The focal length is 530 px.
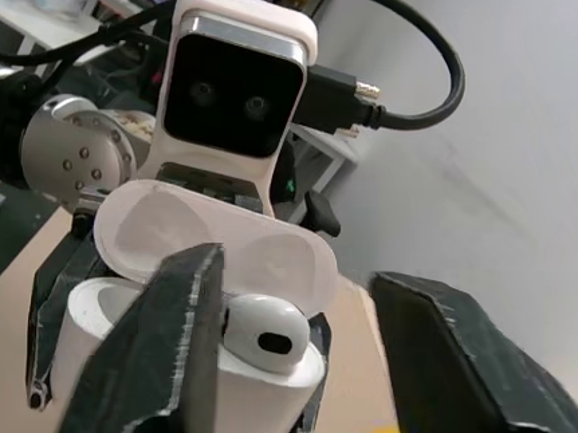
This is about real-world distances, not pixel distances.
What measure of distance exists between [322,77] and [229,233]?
0.085m

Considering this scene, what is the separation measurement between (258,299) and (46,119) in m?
0.205

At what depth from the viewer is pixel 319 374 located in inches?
4.56

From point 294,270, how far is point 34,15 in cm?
138.2

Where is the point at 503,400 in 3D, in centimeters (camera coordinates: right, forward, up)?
(2.5, 6.2, -2.2)

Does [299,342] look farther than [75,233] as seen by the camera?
No

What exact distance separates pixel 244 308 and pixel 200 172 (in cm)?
8.5

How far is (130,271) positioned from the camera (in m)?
0.114

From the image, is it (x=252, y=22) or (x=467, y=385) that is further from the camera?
(x=252, y=22)

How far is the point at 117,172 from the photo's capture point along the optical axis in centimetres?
25.7

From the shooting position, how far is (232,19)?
161mm

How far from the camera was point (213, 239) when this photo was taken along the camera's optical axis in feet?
0.374

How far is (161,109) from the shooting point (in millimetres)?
171

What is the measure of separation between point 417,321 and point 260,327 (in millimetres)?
34

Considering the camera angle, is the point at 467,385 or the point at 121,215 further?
the point at 121,215

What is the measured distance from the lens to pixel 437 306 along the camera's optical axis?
0.079 m

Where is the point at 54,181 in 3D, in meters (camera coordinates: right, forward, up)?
(-0.122, 0.270, 0.018)

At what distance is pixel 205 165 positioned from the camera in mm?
180

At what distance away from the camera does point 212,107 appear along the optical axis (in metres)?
0.167

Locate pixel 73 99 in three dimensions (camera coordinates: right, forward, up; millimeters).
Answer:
(-113, 274, 61)

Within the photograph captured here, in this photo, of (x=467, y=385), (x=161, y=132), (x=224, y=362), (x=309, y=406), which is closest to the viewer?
(x=467, y=385)

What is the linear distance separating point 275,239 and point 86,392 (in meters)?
0.060

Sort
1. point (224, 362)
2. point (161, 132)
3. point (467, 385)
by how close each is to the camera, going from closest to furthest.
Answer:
1. point (467, 385)
2. point (224, 362)
3. point (161, 132)
